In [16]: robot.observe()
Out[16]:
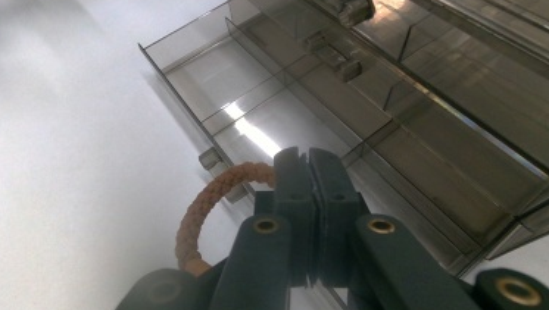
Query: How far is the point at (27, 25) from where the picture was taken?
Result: 291 millimetres
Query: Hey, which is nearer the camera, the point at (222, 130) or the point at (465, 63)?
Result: the point at (465, 63)
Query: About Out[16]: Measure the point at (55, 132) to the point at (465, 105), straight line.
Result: 247 millimetres
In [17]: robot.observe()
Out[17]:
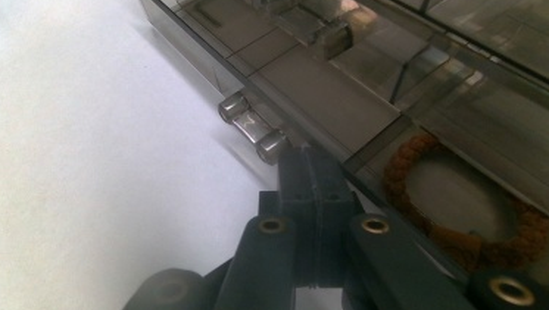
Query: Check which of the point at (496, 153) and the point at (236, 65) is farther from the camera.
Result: the point at (236, 65)
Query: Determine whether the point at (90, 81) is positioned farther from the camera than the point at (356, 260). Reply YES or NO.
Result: YES
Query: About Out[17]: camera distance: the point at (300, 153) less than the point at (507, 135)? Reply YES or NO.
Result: NO
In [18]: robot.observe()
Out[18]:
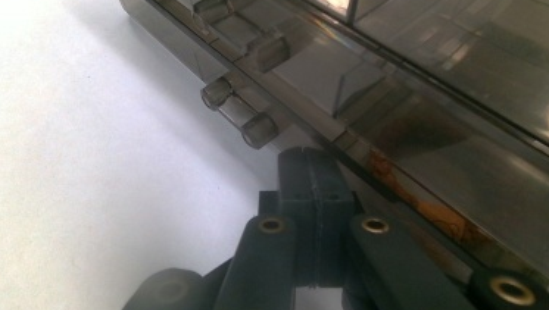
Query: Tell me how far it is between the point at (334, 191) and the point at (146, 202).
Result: 82 millimetres
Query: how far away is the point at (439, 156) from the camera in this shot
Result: 60 millimetres
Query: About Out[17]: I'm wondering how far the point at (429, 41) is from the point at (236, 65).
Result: 108 millimetres
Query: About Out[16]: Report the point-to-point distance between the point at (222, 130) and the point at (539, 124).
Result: 161 millimetres
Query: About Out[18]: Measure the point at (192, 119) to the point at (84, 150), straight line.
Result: 48 millimetres
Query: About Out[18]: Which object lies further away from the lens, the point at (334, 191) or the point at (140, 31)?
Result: the point at (140, 31)
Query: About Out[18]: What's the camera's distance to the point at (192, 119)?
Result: 145 millimetres
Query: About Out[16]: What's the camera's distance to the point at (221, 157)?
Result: 178 millimetres
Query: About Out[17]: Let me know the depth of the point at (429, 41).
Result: 76 millimetres
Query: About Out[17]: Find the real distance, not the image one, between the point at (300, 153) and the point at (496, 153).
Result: 50 millimetres
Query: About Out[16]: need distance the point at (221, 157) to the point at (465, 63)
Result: 122 millimetres
